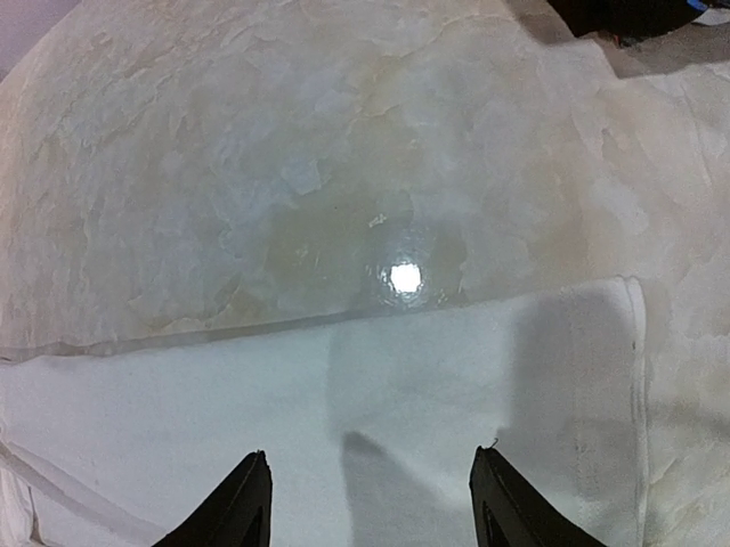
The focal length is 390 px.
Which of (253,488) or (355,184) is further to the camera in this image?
(355,184)

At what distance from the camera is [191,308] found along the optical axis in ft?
0.54

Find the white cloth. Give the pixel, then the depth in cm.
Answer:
(434, 389), 13.0 cm

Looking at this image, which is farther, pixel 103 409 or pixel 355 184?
pixel 103 409

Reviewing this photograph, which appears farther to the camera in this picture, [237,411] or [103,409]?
[103,409]

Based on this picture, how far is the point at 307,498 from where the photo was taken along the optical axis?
138 millimetres

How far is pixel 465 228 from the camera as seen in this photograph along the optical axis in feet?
0.45

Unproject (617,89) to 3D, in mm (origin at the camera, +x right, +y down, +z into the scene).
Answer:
(102, -74, 123)

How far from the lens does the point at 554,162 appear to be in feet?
0.42

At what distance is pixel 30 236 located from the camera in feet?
0.74

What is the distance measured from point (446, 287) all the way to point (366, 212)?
42mm

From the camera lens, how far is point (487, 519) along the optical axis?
79 millimetres

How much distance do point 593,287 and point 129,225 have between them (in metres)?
0.22

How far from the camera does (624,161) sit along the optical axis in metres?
0.12

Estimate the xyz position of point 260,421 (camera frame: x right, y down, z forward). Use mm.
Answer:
(-44, 61, 148)

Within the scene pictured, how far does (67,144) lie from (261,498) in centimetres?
29.0

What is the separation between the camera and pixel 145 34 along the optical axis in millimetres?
214

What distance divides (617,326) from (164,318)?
192 millimetres
